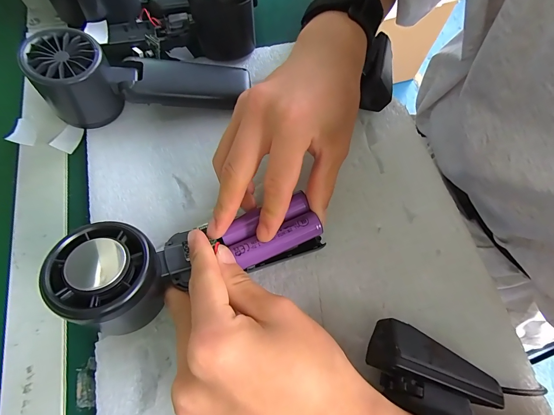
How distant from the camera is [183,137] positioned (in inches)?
10.10

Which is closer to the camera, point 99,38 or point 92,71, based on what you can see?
point 92,71

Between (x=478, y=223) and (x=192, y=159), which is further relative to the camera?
(x=478, y=223)

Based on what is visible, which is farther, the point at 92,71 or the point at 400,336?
the point at 92,71

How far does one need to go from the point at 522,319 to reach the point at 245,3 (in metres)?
0.430

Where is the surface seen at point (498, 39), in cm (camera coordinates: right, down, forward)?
(16.1, -12.2, 21.3)

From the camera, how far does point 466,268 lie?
8.57 inches

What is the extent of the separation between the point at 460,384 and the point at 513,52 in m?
0.221

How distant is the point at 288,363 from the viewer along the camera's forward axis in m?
0.126

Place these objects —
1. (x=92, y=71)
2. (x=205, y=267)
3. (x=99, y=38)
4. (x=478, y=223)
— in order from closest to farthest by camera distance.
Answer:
(x=205, y=267) → (x=92, y=71) → (x=99, y=38) → (x=478, y=223)

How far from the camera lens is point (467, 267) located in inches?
8.58

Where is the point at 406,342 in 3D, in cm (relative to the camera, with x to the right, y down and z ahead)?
(7.5, 7.8, 16.9)

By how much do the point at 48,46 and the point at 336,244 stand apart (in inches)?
10.09

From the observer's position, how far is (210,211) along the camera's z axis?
9.20 inches

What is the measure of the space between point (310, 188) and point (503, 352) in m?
0.172

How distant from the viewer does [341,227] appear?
0.229 m

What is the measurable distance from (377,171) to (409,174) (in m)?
0.027

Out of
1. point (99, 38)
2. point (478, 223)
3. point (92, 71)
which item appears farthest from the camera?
point (478, 223)

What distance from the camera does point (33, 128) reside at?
10.42 inches

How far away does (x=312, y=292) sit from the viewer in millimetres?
213

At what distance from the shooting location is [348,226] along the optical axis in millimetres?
230

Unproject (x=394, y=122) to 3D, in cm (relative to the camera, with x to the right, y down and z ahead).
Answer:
(10.5, -7.6, 26.1)

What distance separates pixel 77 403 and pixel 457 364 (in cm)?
23.9
